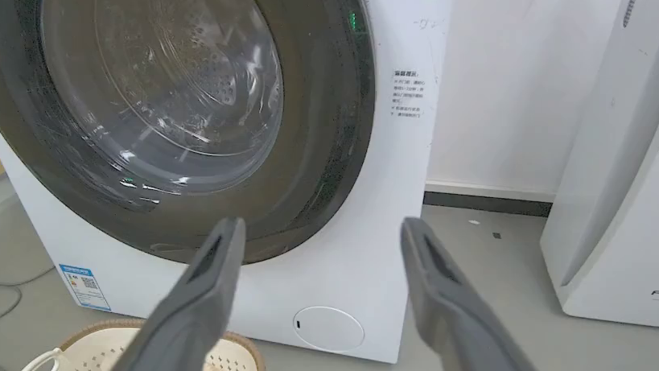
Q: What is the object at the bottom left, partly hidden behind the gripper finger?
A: A laundry basket
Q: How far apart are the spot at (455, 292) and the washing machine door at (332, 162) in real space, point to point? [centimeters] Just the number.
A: 33.2
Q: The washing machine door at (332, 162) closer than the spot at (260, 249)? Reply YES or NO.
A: YES
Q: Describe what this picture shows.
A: A gripper's two grey fingers are in front of a white front-loading washing machine with a round dark-rimmed door, with a basket on the grey floor and another white object at the right.
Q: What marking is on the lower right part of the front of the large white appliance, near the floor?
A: An oval outline
